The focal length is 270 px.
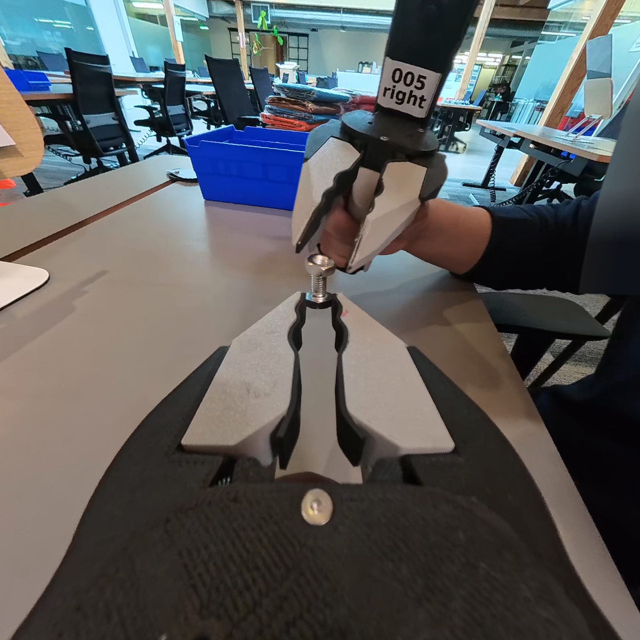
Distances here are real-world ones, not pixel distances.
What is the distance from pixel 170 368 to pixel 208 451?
0.638 feet

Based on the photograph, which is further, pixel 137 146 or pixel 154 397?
pixel 137 146

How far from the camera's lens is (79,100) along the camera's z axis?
202.1cm

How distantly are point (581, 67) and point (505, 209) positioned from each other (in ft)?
14.29

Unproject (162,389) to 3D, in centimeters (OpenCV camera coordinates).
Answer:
(-12.5, 5.5, 21.3)

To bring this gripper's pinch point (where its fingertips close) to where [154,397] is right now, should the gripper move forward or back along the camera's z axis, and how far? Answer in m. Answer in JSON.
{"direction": "forward", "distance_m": 0.056}

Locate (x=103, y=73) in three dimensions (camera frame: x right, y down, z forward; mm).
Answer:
(-1727, -1969, 2141)

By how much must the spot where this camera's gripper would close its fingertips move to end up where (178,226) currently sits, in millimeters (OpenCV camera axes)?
(-229, -136, 282)

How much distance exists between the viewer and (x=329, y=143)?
0.581ft

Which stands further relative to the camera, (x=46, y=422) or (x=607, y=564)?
(x=46, y=422)

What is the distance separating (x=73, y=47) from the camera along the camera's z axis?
4889 mm

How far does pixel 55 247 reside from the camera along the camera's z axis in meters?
0.36

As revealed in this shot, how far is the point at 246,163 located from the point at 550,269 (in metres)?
0.48

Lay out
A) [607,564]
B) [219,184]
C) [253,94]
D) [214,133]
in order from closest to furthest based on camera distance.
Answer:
[607,564] → [219,184] → [214,133] → [253,94]

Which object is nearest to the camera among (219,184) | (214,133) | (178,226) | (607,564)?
(607,564)

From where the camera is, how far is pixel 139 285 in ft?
1.03

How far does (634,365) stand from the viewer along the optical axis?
219 mm

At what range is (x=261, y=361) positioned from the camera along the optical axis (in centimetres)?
8.8

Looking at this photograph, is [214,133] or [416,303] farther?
[214,133]

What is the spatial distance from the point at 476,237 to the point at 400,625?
355 mm

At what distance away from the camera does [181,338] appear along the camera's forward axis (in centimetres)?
25.5

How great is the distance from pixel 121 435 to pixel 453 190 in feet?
13.37

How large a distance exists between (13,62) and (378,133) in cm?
740.9

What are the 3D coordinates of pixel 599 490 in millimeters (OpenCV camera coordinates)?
(221, 135, 212)

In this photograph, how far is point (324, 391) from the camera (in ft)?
0.73

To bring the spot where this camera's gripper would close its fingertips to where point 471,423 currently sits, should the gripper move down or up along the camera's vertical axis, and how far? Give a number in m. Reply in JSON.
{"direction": "down", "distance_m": 0.041}

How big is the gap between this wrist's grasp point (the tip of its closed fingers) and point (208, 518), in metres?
0.12
